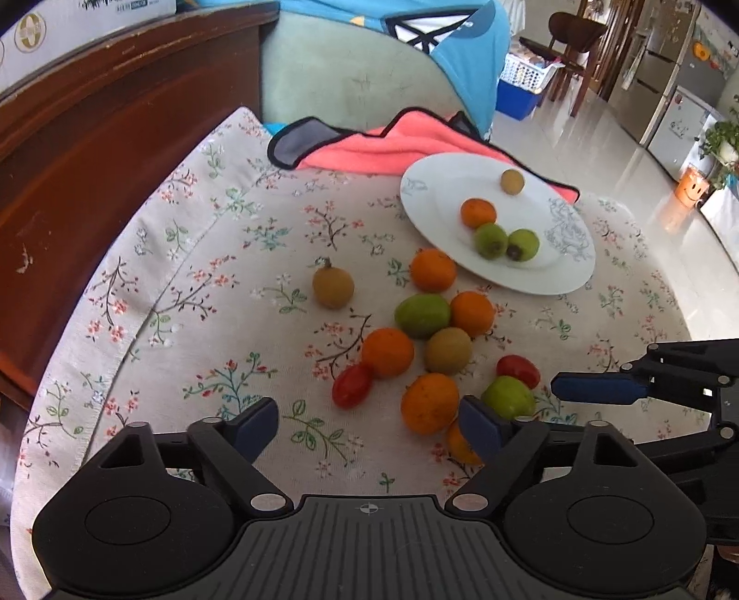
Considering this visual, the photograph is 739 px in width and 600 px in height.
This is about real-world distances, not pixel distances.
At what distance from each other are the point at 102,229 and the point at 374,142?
0.876 ft

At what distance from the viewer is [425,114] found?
0.340 m

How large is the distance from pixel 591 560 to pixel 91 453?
0.241m

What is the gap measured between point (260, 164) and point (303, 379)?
0.851 ft

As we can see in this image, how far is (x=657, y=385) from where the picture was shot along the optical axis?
13.4 centimetres

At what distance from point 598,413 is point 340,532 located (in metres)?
0.232

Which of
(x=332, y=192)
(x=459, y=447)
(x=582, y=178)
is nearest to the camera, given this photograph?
(x=459, y=447)

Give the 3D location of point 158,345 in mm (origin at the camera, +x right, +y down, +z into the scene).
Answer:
(-141, 17, 198)

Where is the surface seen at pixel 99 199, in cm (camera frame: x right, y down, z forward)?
(-19.8, -8.8, 18.2)

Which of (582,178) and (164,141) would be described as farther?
(582,178)

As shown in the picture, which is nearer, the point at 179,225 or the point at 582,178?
the point at 179,225

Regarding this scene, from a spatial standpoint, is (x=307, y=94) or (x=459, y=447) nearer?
(x=459, y=447)

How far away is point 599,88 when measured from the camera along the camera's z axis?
2945 millimetres

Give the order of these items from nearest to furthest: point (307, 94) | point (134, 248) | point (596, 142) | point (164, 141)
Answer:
point (134, 248), point (164, 141), point (307, 94), point (596, 142)

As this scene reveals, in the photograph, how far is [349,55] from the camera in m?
0.340

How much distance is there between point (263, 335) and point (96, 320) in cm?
11.9

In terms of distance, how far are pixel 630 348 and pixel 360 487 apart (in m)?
0.259

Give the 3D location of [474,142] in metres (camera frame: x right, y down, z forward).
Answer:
(0.121, -0.206, 0.352)

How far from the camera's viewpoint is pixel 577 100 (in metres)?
1.757

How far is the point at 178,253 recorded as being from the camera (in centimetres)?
24.2

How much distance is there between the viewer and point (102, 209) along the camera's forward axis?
188 mm

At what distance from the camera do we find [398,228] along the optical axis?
0.288 metres

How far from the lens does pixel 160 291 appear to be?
0.726 feet
